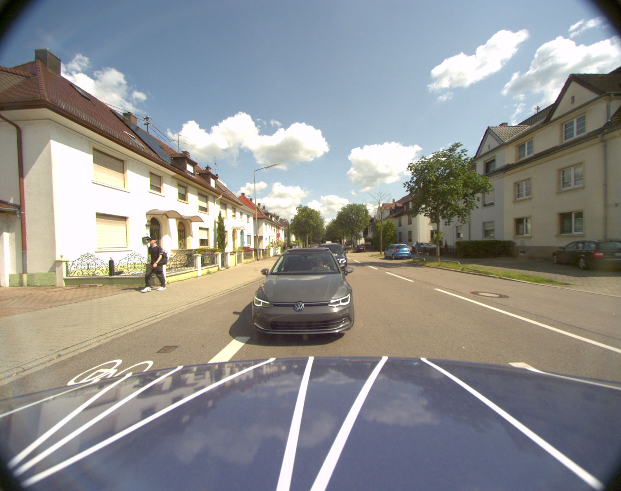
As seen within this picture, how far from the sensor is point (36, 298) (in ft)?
22.1

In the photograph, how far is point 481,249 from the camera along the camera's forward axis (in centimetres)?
1836

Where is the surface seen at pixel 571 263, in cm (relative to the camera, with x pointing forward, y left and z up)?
(1130, -1347, -82)

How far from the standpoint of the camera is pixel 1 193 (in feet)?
25.8

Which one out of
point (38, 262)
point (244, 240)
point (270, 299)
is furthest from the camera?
point (244, 240)

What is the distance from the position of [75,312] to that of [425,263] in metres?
17.3

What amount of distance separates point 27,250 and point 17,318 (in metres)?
4.92

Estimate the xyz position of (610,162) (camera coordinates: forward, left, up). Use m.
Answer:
(12.14, -16.63, 4.73)

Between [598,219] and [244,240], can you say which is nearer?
[598,219]

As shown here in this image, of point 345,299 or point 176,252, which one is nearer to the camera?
point 345,299

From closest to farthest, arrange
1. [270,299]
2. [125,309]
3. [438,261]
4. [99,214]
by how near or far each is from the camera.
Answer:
[270,299] < [125,309] < [99,214] < [438,261]

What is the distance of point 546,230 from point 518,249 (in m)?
2.64

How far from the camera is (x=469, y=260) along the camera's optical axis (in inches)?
681

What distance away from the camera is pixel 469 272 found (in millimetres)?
11397

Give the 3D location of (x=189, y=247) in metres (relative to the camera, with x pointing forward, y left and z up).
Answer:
(16.32, 9.13, 0.06)

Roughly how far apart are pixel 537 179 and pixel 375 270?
48.0ft

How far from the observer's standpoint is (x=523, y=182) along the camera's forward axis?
17515 millimetres

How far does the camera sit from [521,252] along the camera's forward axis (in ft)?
58.8

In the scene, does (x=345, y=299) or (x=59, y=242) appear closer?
(x=345, y=299)

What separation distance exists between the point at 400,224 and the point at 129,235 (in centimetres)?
4186

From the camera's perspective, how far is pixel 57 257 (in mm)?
7987

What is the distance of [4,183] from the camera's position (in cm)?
785

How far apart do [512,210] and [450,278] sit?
1380 cm
